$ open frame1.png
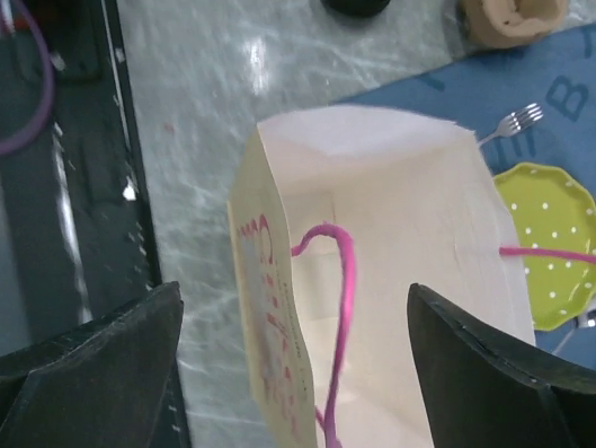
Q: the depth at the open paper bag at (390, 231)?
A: Approx. 14.2 in
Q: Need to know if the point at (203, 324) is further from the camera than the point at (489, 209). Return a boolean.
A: True
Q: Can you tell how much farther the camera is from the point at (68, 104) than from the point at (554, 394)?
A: Approx. 14.8 in
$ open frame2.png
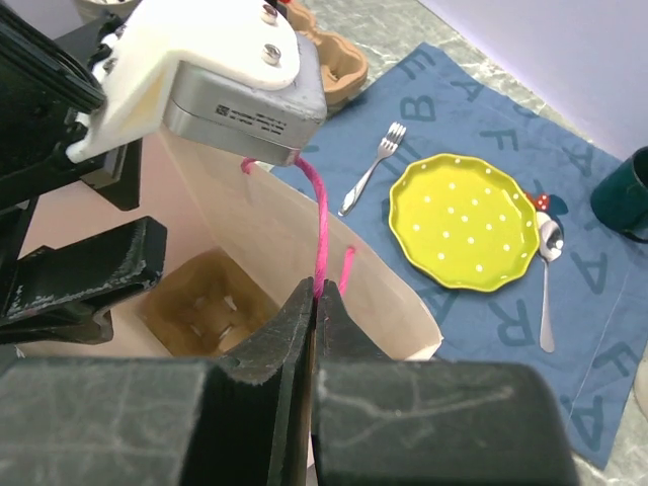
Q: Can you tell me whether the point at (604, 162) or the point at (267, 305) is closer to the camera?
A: The point at (267, 305)
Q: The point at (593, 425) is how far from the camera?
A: Approx. 16.8 in
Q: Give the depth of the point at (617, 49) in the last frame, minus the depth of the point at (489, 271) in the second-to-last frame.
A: 11.3 in
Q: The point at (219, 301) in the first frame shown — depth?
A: Approx. 17.9 in
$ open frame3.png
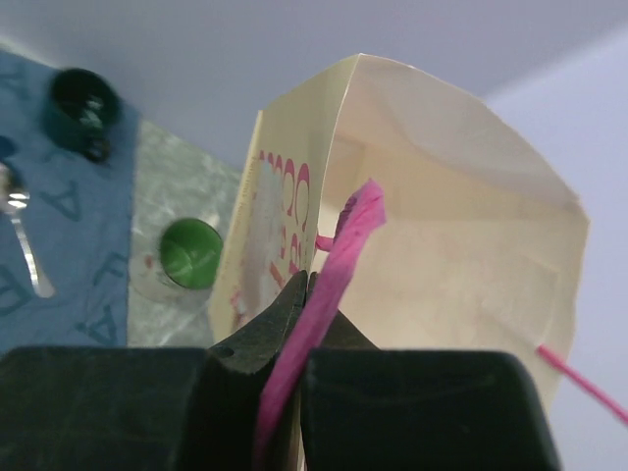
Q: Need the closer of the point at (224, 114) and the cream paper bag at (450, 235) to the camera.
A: The cream paper bag at (450, 235)
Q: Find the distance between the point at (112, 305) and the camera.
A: Approx. 21.3 in
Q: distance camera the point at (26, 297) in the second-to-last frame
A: Approx. 4.8 in
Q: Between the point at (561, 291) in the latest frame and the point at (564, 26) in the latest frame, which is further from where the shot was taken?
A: The point at (564, 26) in the latest frame
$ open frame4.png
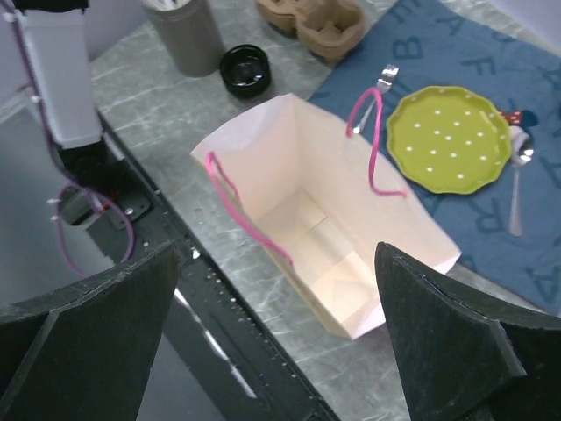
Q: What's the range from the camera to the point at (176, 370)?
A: Approx. 20.2 in
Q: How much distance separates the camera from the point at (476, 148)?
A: Approx. 22.1 in
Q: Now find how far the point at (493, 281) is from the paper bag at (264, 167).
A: Approx. 15.1 in
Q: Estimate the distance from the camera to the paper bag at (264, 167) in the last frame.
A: Approx. 16.2 in
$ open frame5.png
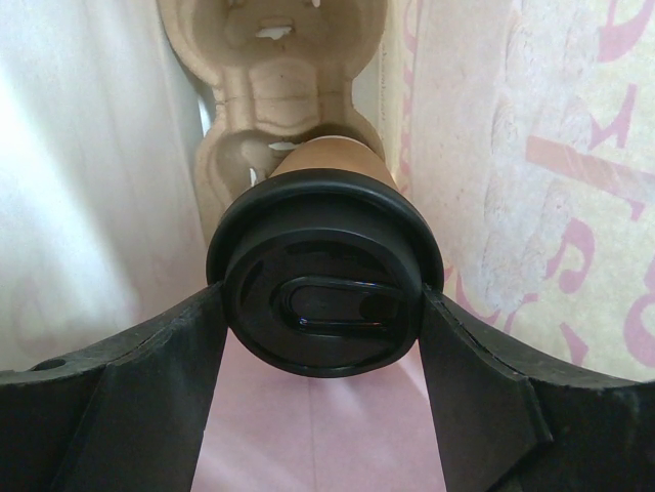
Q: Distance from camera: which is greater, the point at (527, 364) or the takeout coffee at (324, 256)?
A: The takeout coffee at (324, 256)
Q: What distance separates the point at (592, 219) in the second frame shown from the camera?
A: Approx. 21.4 in
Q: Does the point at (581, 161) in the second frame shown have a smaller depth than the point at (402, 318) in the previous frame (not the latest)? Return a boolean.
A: False
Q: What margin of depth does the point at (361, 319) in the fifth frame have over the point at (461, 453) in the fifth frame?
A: Approx. 1.9 in
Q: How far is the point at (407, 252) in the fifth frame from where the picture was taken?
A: Approx. 5.2 in
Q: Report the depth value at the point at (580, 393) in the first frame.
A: Approx. 2.3 in
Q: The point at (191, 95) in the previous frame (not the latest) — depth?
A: Approx. 25.8 in
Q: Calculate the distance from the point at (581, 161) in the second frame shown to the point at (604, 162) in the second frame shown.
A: Approx. 1.5 in
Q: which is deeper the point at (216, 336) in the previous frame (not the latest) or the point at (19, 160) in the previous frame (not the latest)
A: The point at (19, 160) in the previous frame (not the latest)
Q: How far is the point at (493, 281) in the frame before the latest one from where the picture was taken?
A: Approx. 20.1 in
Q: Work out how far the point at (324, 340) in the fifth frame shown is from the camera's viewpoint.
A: Approx. 5.7 in
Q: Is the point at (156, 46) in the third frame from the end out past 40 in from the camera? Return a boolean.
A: False
